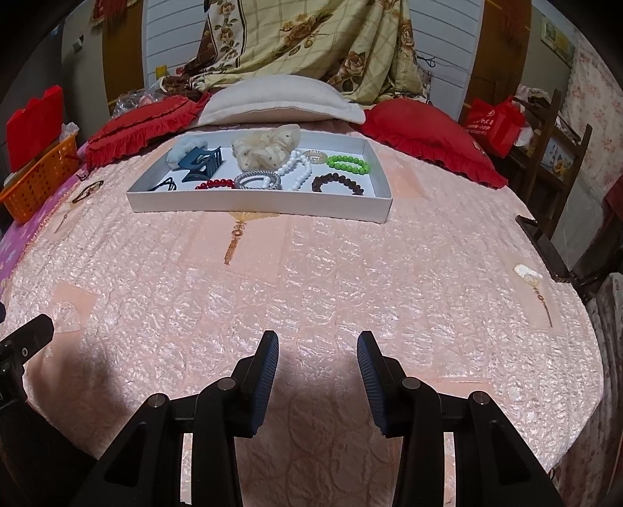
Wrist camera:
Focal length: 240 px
Say the depth of the bedspread at (x=311, y=281). Use centimetres.
Answer:
20.5
Distance of the white tray at (x=268, y=203) from the lens (centimetres)?
Answer:
24.7
Seen from the camera, which is farther off, the point at (x=321, y=359) or the cream pillow at (x=280, y=101)?
Answer:
cream pillow at (x=280, y=101)
Judging from the image, how far is the point at (x=321, y=359) from the point at (x=339, y=98) (centimetres)?
Answer:
51.7
How far into the scene is the point at (x=451, y=383), counting from the camera (centimetres)?
Answer:
15.1
Judging by depth only, is the point at (x=159, y=254) nearer to the viewer than the point at (x=339, y=98)?
Answer:
Yes.
